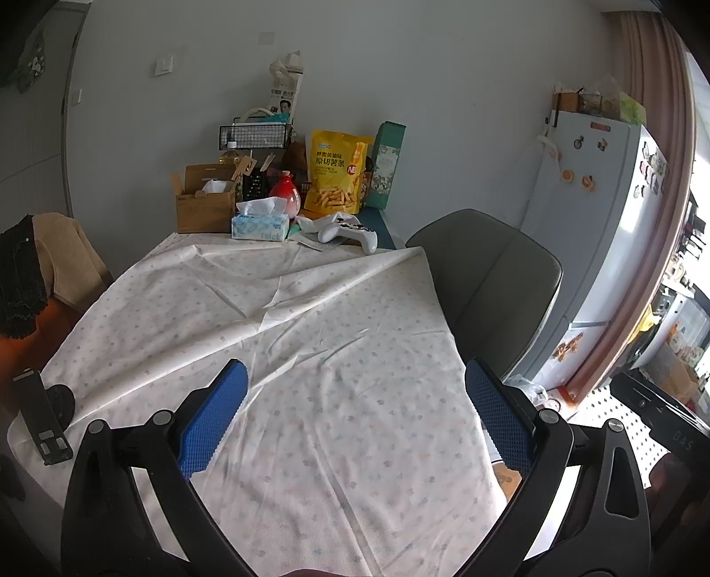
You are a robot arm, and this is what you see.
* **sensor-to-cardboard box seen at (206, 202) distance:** 611 mm
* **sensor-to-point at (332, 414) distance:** 305 mm
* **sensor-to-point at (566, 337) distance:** 881 mm
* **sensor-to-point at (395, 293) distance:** 551 mm
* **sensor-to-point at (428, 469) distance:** 251 mm
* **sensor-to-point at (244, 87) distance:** 814 mm
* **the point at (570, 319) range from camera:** 843 mm
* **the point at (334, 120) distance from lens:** 932 mm
